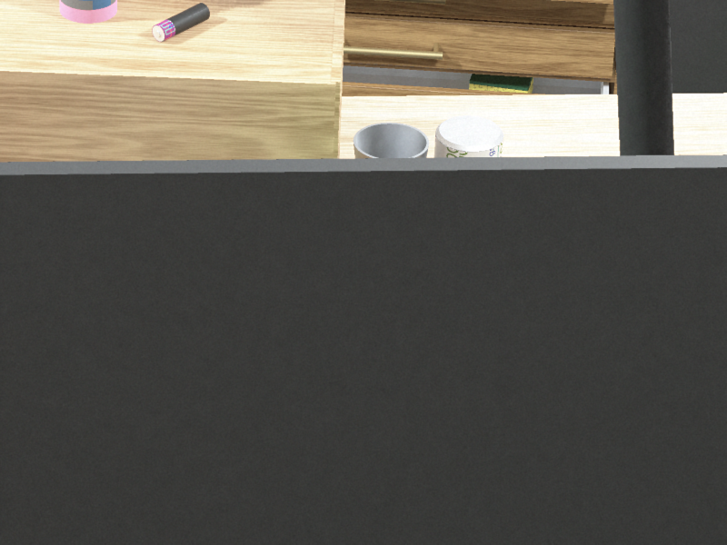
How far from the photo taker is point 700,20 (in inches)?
213.08

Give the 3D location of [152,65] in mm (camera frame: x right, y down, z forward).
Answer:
(-206, -202, 3297)

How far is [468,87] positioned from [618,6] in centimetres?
185.0

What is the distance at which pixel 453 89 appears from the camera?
484.0cm

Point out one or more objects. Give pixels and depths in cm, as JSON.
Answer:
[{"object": "battery", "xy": [181, 22], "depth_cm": 334.2}]

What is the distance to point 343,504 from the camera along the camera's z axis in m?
2.89

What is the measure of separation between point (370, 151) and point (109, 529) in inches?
35.33

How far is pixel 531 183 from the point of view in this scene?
273.0 cm

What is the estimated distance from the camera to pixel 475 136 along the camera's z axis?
11.935 feet

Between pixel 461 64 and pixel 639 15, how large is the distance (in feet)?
5.66

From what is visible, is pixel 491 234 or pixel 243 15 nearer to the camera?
pixel 491 234

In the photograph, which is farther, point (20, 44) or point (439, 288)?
point (20, 44)

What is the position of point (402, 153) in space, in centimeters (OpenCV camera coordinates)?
(4.2, -13.0, 368.6)

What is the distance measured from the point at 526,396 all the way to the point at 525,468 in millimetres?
75

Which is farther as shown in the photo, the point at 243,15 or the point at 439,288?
the point at 243,15

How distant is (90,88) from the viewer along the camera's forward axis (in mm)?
3287

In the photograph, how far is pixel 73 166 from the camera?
2701 millimetres

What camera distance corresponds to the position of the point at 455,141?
362.8 centimetres
